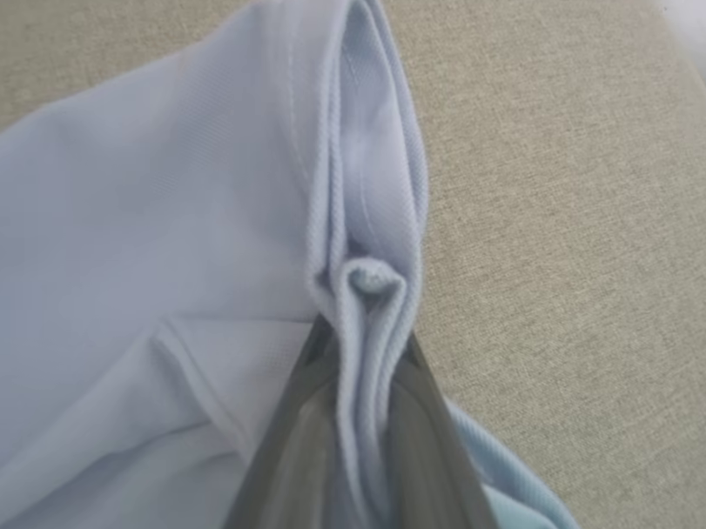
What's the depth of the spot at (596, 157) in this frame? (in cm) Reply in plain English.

Estimated at 17.3 cm.

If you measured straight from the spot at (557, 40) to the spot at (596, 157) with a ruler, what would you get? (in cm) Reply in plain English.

Approximately 5.7 cm.

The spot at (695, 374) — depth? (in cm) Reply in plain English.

Maybe 15.7 cm.

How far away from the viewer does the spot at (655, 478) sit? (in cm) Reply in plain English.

Roughly 14.3 cm.

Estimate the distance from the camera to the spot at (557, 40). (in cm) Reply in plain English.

18.5 cm, roughly.

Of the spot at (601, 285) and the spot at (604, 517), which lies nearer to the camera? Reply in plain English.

The spot at (604, 517) sits closer.

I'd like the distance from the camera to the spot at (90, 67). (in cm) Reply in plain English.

Somewhere near 14.4 cm.

